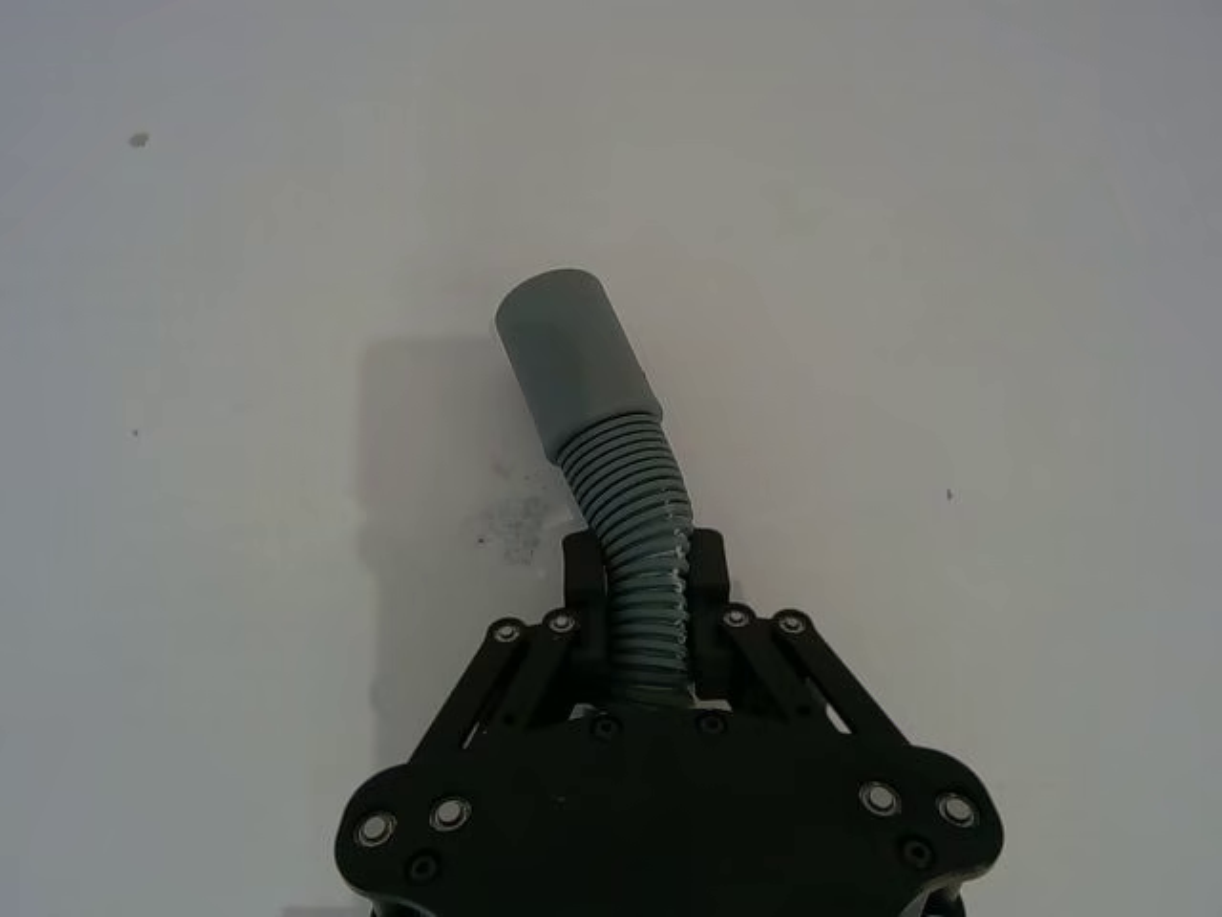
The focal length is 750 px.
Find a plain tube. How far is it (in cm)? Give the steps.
Position in the image: (594, 402)
Edges: (577, 500), (678, 468)
Apparent size = √((678 - 577)² + (500 - 468)²) = 106 px
Actual size ≈ 2.4 cm
Depth = focal length · actual size / apparent size = 750 · 2.4 / 106 = 17.0 cm
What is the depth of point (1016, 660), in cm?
17.1
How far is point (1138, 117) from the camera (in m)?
0.23
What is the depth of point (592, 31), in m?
0.23
